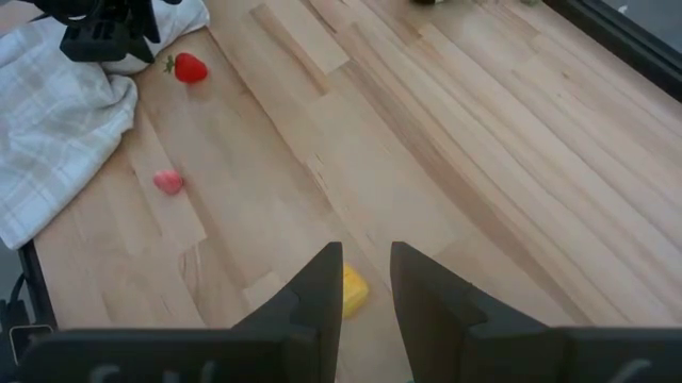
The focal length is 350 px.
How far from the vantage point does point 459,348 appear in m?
0.062

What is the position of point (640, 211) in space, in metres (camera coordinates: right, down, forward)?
(0.312, 0.018, 0.351)

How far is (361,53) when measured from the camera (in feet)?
1.527

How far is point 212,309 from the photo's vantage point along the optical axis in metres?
0.374

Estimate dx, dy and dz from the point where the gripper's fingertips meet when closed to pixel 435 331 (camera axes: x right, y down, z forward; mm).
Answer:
(10, 10, -37)

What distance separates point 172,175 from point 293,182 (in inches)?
5.92

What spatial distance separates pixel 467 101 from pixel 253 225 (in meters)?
0.297

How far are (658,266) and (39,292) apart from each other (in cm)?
67.0

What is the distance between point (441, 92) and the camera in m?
0.429

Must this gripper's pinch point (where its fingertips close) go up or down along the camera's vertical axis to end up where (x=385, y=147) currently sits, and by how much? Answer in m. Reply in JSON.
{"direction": "up", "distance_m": 0.074}

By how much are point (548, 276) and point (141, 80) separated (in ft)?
1.898

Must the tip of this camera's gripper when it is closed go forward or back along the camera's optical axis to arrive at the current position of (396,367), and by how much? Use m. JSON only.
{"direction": "forward", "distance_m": 0.223}

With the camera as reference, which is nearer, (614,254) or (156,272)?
(614,254)

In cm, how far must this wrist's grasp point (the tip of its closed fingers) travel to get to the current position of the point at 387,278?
26.4

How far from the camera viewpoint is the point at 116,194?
440mm

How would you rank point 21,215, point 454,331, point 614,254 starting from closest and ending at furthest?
point 454,331, point 614,254, point 21,215

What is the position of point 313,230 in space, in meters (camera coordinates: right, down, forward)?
(-0.027, 0.042, 0.389)

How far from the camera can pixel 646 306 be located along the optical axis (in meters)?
0.322

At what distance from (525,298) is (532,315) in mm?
16

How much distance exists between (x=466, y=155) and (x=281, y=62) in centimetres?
27.7

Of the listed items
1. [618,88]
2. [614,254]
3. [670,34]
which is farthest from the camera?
[670,34]

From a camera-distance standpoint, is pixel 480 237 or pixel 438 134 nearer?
pixel 480 237

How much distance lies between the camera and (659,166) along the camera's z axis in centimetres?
36.4

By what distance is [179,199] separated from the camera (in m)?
0.426

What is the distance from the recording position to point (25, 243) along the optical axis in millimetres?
426

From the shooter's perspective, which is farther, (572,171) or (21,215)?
(21,215)

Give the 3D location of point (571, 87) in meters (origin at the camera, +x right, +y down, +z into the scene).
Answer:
(0.279, -0.126, 0.408)
